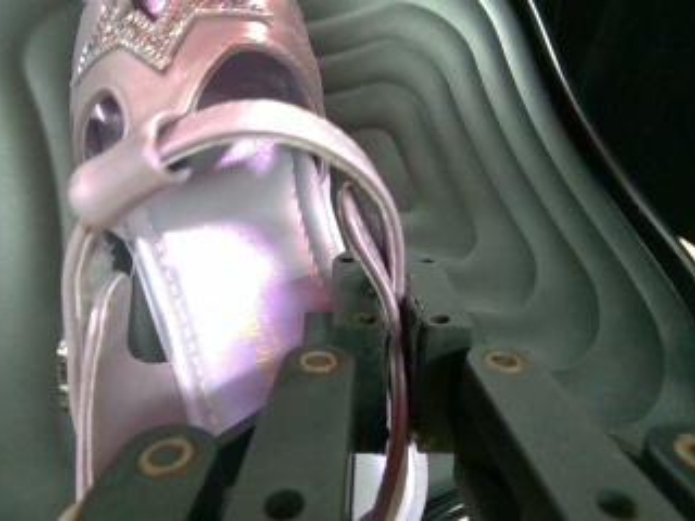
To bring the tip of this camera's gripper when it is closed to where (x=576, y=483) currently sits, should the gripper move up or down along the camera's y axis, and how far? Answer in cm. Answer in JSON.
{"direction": "down", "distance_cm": 1.6}

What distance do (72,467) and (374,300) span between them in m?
0.085

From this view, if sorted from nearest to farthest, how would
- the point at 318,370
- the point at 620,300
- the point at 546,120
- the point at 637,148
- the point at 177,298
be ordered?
1. the point at 318,370
2. the point at 177,298
3. the point at 620,300
4. the point at 546,120
5. the point at 637,148

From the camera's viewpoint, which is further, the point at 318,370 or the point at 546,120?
the point at 546,120

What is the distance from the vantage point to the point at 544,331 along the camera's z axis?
0.169m

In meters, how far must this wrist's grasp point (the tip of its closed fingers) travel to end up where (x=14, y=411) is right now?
0.096

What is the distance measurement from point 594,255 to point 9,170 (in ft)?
0.680

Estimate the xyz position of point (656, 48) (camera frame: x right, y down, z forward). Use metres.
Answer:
(0.697, -0.477, 1.074)

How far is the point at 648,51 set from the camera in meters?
1.090

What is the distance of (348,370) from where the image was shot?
72 mm

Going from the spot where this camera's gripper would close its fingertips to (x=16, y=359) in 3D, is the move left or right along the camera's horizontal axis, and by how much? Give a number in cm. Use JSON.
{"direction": "left", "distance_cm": 9.3}

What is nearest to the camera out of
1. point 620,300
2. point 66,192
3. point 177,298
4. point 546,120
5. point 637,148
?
point 177,298

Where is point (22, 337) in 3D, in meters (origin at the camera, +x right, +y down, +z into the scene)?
(-0.087, 0.021, 0.122)

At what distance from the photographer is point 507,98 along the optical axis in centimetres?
21.6

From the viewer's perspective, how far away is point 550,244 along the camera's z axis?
187 mm

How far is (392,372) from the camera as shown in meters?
0.089

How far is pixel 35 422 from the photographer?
0.116 meters

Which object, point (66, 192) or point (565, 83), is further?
point (565, 83)

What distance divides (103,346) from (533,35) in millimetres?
232

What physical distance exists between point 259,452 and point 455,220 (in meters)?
0.143

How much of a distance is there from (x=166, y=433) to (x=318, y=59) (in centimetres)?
17.3

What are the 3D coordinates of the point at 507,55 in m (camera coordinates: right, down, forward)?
(0.076, -0.098, 0.226)

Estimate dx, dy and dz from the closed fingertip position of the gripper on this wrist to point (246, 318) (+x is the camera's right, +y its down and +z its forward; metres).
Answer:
(-0.033, 0.007, 0.007)

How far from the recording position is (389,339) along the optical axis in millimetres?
88

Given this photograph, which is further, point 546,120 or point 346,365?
point 546,120

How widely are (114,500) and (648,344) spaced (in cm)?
18.7

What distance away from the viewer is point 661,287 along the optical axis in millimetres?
188
